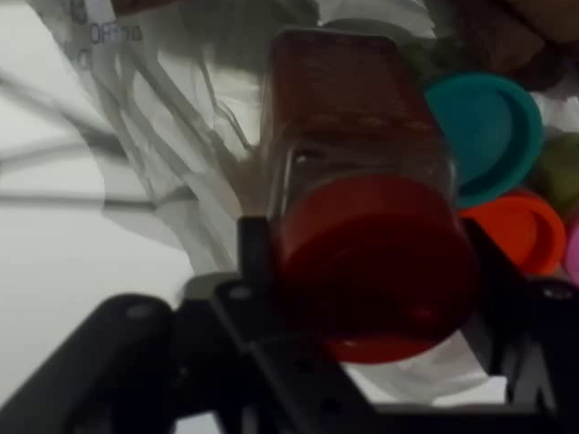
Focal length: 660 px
how wide is the red-capped bottle seen at x=377, y=259, more than 9 cm?
nope

What distance is the bag seen at x=168, y=62 from the camera at? (in centimetres) Leave out the unit.
23.4

Now find how far the red-capped bottle seen at x=377, y=259 is from the bag seen at x=168, y=62. (in centimetres) Leave out the unit.
12.7

camera to the red-capped bottle seen at x=377, y=259 distance pls
(in centimetres) Leave out the unit.
13.3

